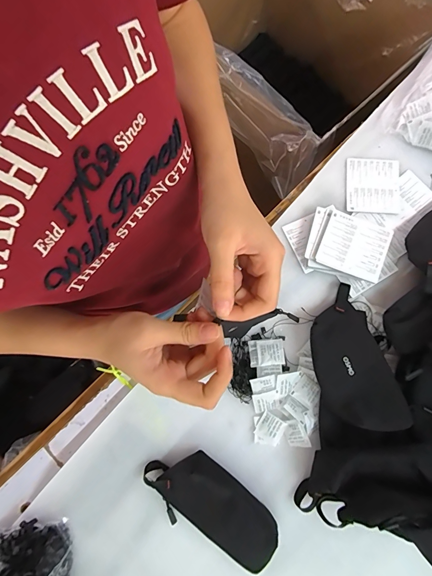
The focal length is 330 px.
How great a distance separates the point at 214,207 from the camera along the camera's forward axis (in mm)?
257

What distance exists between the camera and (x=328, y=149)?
0.776 meters

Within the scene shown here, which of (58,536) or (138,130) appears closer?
(138,130)

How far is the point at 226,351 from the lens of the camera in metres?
0.250

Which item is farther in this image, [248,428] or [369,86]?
[369,86]

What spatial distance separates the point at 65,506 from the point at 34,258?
45.4 centimetres

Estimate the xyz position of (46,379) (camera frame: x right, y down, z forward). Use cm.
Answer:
(-44.2, 23.8, 85.2)

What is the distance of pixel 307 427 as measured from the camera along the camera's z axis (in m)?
0.492

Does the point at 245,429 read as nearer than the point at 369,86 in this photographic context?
Yes

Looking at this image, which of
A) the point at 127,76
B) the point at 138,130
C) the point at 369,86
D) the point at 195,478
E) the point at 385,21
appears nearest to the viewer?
the point at 127,76

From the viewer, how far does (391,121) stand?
0.581m

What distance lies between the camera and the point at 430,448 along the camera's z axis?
407 mm

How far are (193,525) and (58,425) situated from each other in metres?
0.260

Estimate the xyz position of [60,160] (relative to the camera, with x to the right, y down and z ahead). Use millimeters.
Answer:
(-92, -75, 193)

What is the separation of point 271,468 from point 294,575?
160 millimetres

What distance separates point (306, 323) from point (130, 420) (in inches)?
12.69

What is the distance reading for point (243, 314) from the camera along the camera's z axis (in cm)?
26.6

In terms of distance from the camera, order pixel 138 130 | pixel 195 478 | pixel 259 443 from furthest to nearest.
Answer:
pixel 259 443 > pixel 195 478 > pixel 138 130

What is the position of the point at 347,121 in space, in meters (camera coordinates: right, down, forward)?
(0.304, -0.385, 0.756)

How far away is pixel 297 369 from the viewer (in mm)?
521

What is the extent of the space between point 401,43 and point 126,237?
3.479ft

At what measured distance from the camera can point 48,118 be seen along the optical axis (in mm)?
182

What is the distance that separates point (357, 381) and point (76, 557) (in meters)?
0.482
